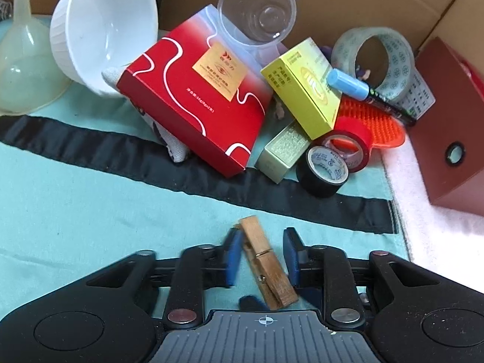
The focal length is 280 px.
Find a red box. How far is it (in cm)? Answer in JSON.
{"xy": [220, 129], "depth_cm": 18.1}
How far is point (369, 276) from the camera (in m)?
0.089
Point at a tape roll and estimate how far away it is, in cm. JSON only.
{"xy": [321, 171], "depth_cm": 22.0}
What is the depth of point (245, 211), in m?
0.185
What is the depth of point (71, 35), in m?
0.140
